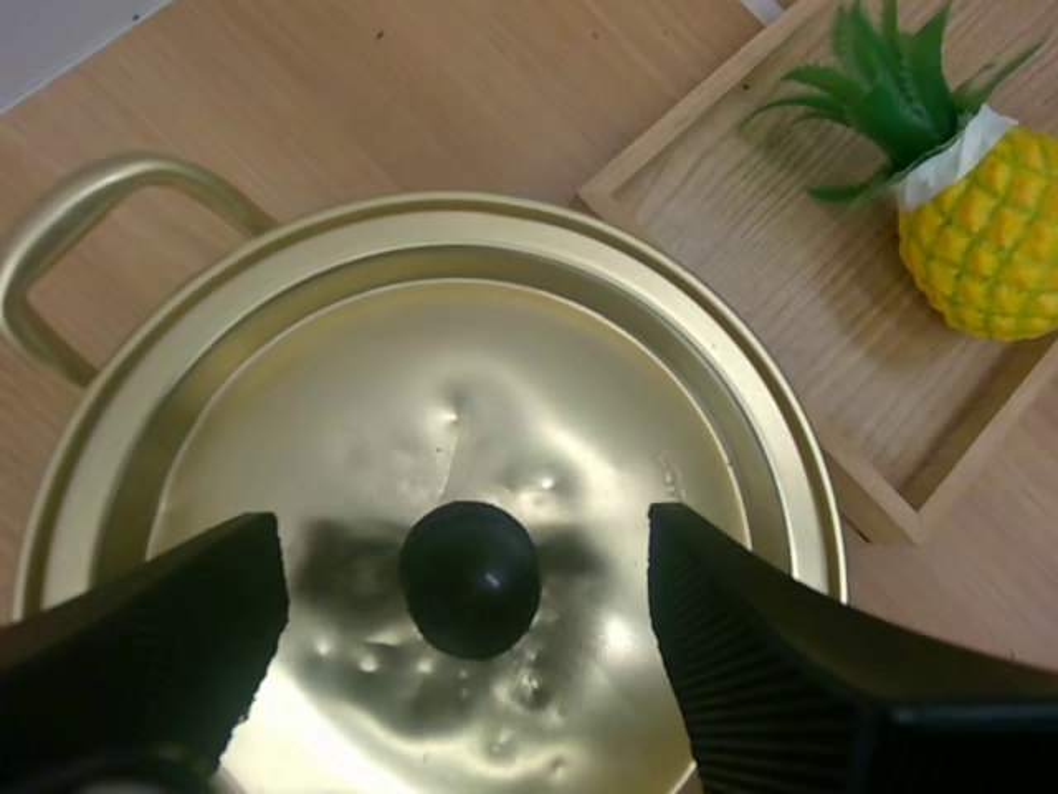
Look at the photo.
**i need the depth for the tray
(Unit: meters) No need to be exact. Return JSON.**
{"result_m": 0.23}

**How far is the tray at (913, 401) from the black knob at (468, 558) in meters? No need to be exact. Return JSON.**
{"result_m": 0.19}

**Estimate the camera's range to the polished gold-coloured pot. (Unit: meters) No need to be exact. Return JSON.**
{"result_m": 0.14}

